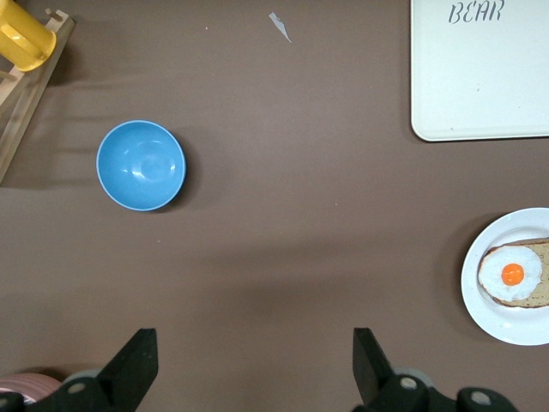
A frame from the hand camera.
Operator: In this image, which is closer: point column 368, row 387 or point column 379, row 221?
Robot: Point column 368, row 387
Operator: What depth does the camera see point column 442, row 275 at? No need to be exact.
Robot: 22 inches
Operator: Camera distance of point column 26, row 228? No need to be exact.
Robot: 22 inches
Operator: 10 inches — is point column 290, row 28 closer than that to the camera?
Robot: No
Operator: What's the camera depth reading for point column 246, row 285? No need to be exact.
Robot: 22 inches
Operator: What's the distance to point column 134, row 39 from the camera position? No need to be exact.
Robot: 21 inches
